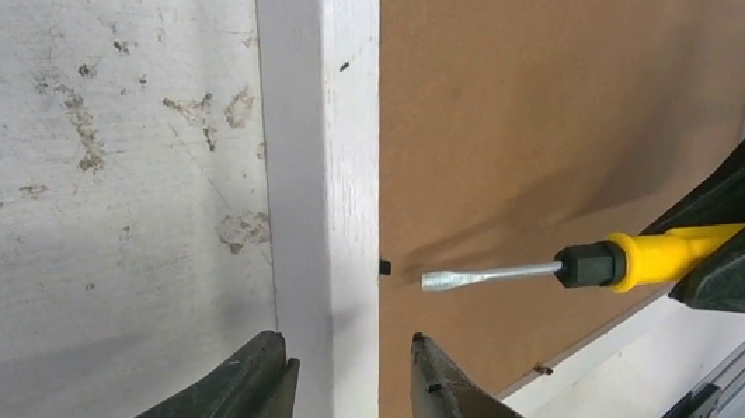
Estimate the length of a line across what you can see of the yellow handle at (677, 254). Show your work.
True size ≈ 1.6 cm
Opposite edges: (675, 229), (680, 278)
Size in the image = √((680 - 675)² + (278 - 229)²) = 49 px
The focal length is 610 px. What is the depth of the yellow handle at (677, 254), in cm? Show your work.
Distance from the camera = focal length · true size / size in the image = 610 · 1.6 / 49 = 19.9 cm
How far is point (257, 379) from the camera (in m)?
0.110
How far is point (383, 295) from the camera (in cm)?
18.1
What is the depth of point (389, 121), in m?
0.162
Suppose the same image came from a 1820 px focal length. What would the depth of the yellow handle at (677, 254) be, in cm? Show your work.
Distance from the camera = focal length · true size / size in the image = 1820 · 1.6 / 49 = 59.4 cm
